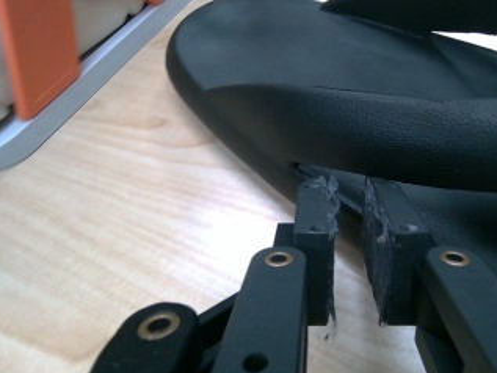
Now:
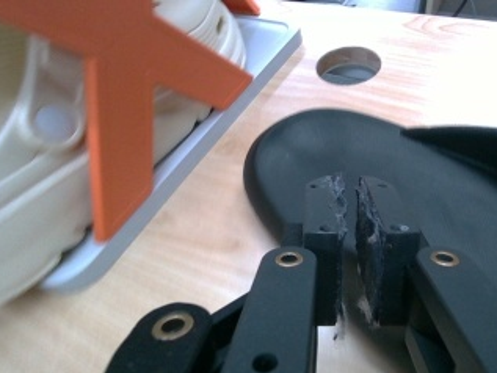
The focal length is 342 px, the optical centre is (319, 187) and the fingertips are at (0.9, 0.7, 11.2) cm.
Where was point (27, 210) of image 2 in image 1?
out of view
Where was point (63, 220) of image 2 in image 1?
out of view
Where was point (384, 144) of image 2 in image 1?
[304, 19]
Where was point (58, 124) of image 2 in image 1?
out of view
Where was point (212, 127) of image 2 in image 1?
[144, 21]
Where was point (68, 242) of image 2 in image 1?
out of view
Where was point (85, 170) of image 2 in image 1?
out of view
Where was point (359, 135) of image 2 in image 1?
[282, 13]
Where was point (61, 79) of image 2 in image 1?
out of view
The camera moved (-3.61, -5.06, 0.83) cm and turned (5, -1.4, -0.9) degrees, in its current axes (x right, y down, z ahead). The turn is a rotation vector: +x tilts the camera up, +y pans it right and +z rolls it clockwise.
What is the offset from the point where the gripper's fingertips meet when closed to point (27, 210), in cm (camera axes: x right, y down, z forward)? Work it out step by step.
Match in image 1: out of view, so can't triangulate
Depth by eye: about 14.9 cm
Right of the camera: about -12.9 cm
Down from the camera: about 1.0 cm
From the fingertips = (right, down, depth) - fingertips = (-12.9, 1.0, 14.9) - (0.9, 0.7, 11.2) = (-13.8, 0.3, 3.7) cm
Is that point where the fingertips would close? no
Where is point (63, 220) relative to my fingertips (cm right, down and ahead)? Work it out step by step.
Match in image 1: out of view, so can't triangulate
Depth by eye: about 16.3 cm
Right of the camera = (x - centre x) * depth / focal length = (63 - 319) * 16.3 / 342 = -12.2 cm
Down from the camera = (y - centre y) * depth / focal length = (220 - 187) * 16.3 / 342 = 1.6 cm
From the fingertips = (right, down, depth) - fingertips = (-12.2, 1.6, 16.3) - (0.9, 0.7, 11.2) = (-13.1, 0.9, 5.1) cm
Is that point where the fingertips would close? no
